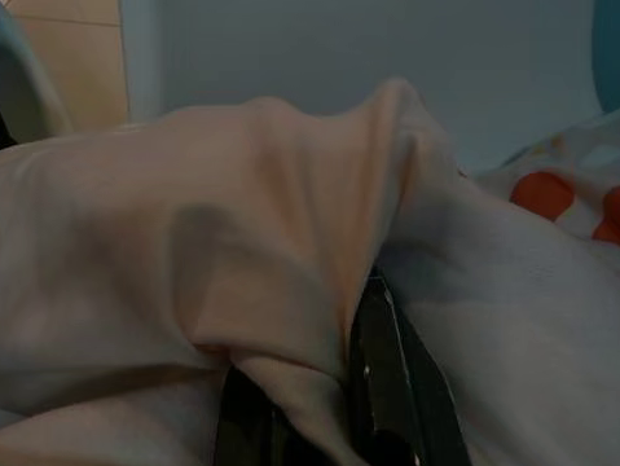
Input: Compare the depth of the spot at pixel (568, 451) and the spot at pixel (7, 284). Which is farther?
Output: spot at pixel (7, 284)
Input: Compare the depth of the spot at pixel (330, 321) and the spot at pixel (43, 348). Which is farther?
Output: spot at pixel (43, 348)
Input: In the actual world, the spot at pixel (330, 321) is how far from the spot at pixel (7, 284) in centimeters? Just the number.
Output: 8
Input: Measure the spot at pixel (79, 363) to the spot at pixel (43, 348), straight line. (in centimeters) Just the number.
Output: 1
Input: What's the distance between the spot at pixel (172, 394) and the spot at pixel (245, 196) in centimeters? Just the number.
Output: 4
